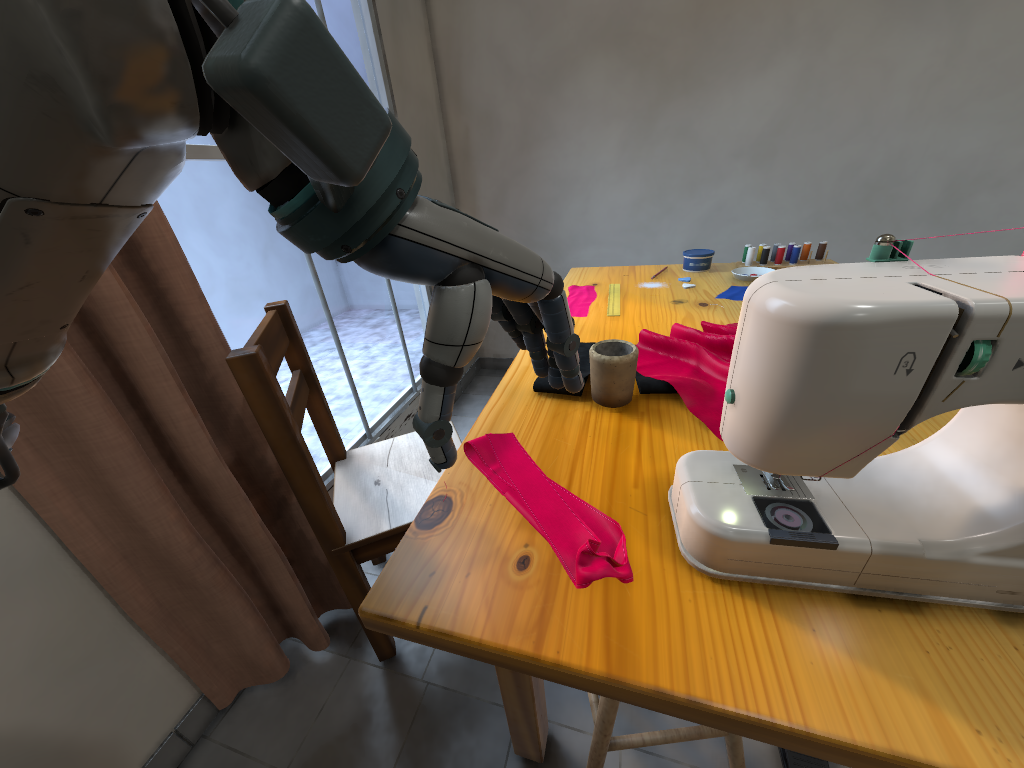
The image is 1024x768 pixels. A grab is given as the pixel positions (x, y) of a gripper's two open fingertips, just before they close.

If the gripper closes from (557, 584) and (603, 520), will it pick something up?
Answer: No

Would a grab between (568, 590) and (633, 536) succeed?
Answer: Yes

